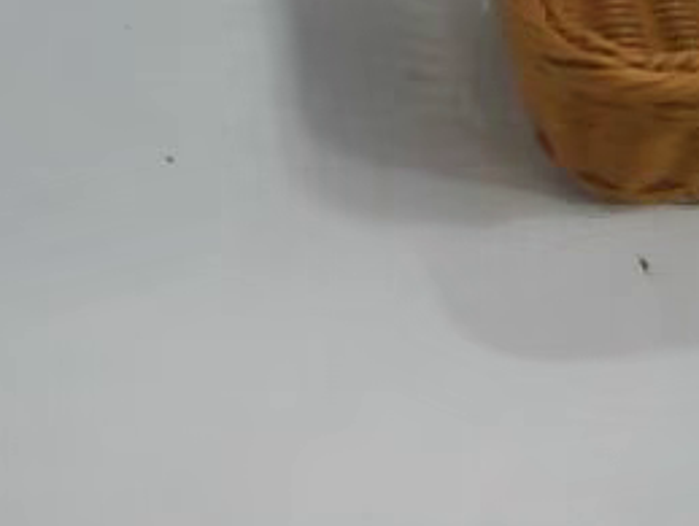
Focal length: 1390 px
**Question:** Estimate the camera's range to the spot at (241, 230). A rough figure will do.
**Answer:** 0.46 m from the camera.

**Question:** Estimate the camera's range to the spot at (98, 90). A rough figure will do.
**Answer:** 0.50 m from the camera.

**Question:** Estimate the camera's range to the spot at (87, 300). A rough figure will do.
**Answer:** 0.44 m from the camera.

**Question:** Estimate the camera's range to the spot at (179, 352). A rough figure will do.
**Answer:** 0.43 m from the camera.

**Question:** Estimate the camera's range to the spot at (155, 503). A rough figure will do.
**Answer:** 0.40 m from the camera.

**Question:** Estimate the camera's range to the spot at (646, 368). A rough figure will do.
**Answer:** 0.43 m from the camera.

